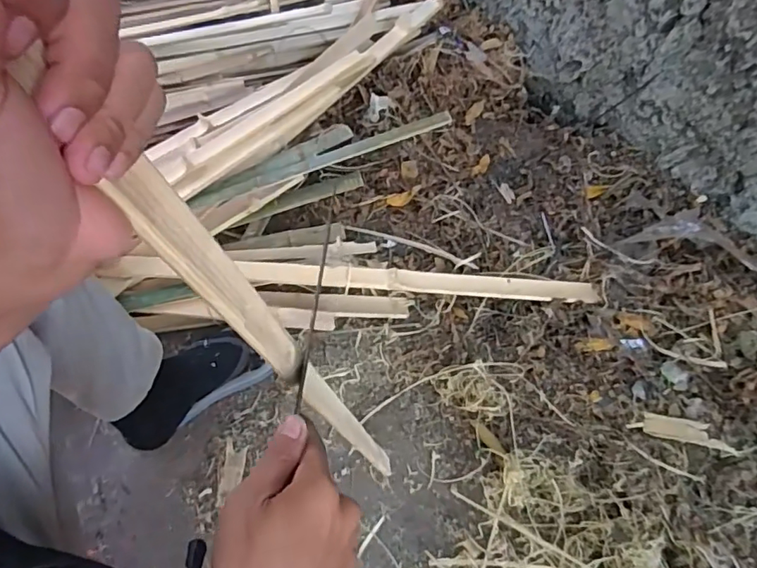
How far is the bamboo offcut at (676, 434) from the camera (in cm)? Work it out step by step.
Opposite edges: (627, 425), (740, 452)
True size ~ 15.6 cm
Size in the image = sqrt((740 - 627)**2 + (452 - 425)**2) = 116 px
Focal length ~ 520 px
Depth = focal length * true size / size in the image = 520 * 15.6 / 116 = 69.9 cm
